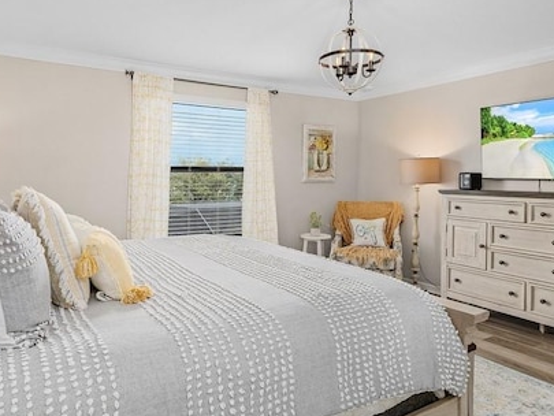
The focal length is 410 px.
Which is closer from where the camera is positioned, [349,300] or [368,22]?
[349,300]

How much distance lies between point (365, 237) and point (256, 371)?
3.72 metres

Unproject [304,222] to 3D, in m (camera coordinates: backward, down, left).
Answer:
(-5.37, 0.18, -0.34)

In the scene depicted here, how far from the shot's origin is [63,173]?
384 cm

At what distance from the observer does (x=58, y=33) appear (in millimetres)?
3264

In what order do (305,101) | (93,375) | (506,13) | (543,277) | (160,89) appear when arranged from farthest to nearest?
(305,101)
(160,89)
(543,277)
(506,13)
(93,375)

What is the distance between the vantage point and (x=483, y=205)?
392cm

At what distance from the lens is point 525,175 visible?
392cm

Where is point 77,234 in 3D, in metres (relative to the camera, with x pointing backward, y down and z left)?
(-1.87, 0.12, 0.93)

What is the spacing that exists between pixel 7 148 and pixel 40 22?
1201mm

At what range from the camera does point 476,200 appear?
397cm

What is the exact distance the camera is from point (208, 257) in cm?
243

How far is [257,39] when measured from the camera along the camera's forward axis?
3438 mm

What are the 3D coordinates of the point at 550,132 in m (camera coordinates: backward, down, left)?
(-3.71, -0.67, -2.39)

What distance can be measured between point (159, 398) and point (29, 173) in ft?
11.0

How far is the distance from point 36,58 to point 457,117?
14.1 ft

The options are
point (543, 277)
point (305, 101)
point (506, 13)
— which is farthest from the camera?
point (305, 101)

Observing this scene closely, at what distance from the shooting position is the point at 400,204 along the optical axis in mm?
5056

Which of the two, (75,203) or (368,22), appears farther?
(75,203)

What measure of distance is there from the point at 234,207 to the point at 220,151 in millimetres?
687

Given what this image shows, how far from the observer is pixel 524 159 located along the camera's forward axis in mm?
3913

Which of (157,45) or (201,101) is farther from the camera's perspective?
(201,101)

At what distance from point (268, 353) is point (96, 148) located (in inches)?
132
